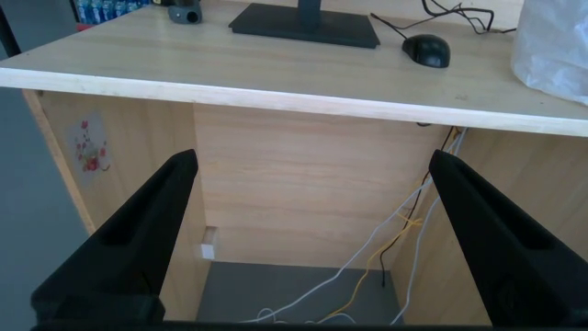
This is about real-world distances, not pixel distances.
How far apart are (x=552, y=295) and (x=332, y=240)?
1029mm

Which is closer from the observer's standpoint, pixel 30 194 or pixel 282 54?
pixel 282 54

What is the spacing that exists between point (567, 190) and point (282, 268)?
862 millimetres

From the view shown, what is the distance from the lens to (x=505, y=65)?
1.343 feet

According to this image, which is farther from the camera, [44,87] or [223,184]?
[223,184]

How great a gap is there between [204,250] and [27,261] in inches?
26.77

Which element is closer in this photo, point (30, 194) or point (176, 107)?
point (176, 107)

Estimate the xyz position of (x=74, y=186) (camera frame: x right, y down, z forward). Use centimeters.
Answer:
(-25.2, 1.9, 34.7)

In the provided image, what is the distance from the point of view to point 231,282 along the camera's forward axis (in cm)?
106.9

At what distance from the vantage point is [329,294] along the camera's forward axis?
1065 millimetres

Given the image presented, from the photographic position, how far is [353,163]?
854 millimetres

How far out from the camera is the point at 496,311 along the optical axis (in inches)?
3.39

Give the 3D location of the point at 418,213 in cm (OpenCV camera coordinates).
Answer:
(41.5, 14.1, 94.9)

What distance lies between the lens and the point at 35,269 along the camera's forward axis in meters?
1.059

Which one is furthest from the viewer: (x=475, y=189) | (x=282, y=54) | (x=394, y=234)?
(x=394, y=234)

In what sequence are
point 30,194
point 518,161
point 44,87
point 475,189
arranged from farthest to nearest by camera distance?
point 30,194 → point 518,161 → point 44,87 → point 475,189

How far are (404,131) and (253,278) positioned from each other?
28.66 inches

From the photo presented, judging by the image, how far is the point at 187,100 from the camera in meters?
0.288

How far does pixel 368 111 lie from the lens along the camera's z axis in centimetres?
28.8

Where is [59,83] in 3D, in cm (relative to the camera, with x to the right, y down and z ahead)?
(-21.2, -8.0, 27.2)

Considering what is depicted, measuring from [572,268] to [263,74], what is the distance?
11.28 inches

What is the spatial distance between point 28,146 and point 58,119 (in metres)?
1.466

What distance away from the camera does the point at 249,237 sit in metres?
1.056
